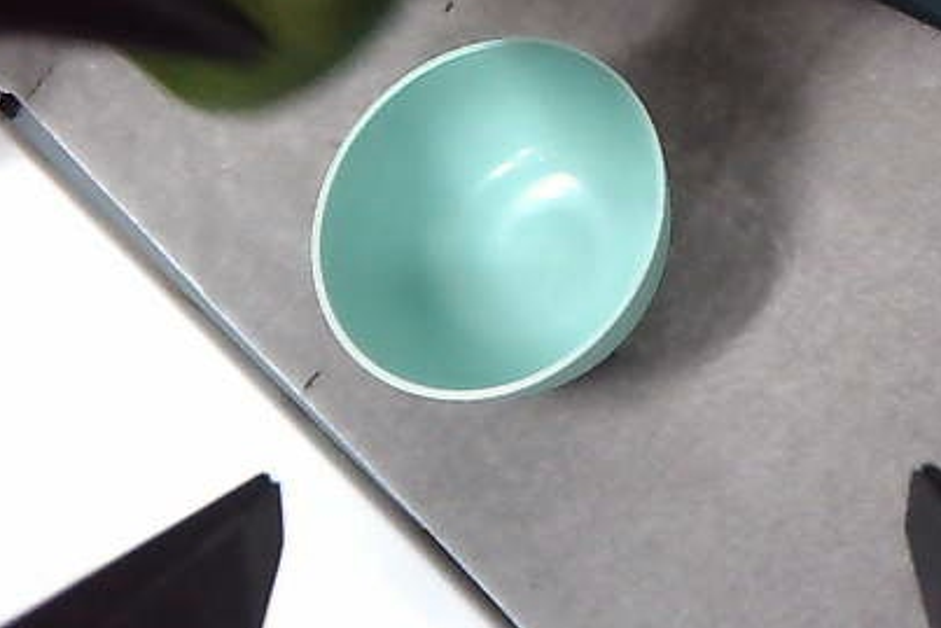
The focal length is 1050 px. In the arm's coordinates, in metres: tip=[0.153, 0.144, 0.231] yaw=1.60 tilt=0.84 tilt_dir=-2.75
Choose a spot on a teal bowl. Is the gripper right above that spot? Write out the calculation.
Teal bowl: at (491, 232)
Where the gripper would land: (859, 622)
Offset right in the image ~ -0.118 m
Offset up in the image ~ 0.135 m
Image right, in the arm's axes = (cos(yaw), sin(yaw)) = (cos(1.60), sin(1.60)) = (-0.029, 1.000)
Image up, in the arm's axes = (-sin(yaw), cos(yaw)) = (-1.000, -0.029)
Move = offset right * image right + offset up * image up = -0.118 * (-0.029, 1.000) + 0.135 * (-1.000, -0.029) = (-0.132, -0.122) m
Target = tip + move = (0.153, 0.144) + (-0.132, -0.122) = (0.021, 0.022) m
Length of the move = sqrt((-0.132)**2 + (-0.122)**2) = 0.180 m
Lined up (within 0.02 m)? 0.180 >= 0.02, so no
